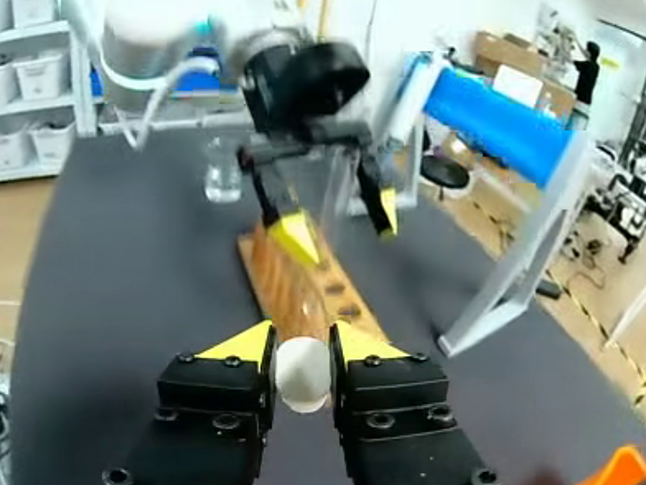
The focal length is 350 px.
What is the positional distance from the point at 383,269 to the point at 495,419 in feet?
0.840

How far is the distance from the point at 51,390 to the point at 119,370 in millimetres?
81

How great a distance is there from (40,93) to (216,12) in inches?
71.15

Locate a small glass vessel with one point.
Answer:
[213,169]

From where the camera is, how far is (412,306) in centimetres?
43.6

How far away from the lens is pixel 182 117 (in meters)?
1.891

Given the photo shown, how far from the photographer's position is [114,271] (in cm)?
38.6

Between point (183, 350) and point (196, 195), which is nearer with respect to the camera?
point (183, 350)

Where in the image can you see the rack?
(307, 284)

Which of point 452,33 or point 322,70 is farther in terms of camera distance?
point 452,33

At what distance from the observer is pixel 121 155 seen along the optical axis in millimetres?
601

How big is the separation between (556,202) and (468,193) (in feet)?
7.788

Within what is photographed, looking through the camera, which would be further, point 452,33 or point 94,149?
point 452,33

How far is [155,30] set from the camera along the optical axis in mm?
254

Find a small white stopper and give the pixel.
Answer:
(302,378)

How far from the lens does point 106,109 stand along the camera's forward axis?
175.2 cm

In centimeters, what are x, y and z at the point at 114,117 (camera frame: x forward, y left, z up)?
(172.1, 125.5, 71.7)

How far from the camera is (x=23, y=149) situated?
56.83 inches

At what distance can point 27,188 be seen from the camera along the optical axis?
5.082ft

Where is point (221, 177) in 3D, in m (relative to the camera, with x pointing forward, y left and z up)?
(0.509, 0.155, 0.098)
